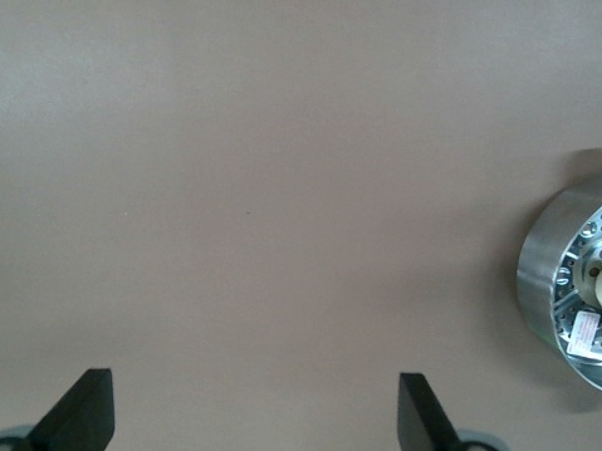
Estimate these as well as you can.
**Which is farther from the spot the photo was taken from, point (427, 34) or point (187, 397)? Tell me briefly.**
point (187, 397)

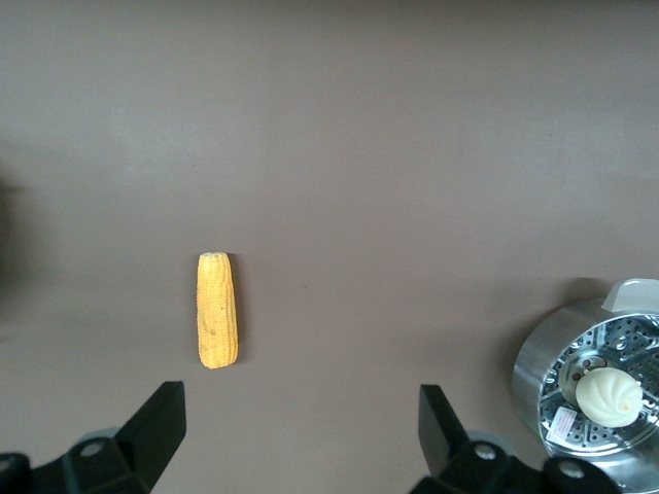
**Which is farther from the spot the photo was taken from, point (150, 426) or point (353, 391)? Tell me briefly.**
point (353, 391)

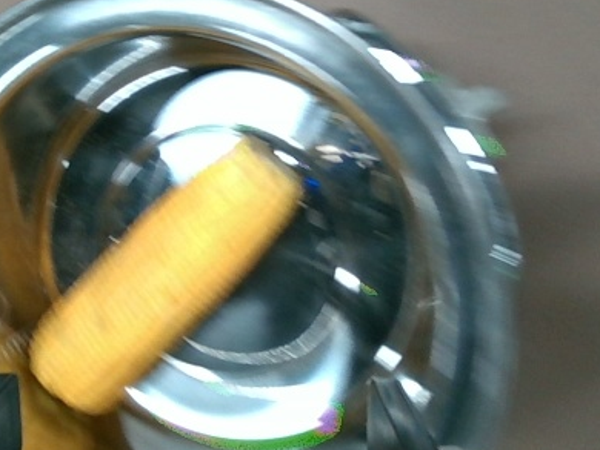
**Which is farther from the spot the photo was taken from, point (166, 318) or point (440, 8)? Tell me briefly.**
point (440, 8)

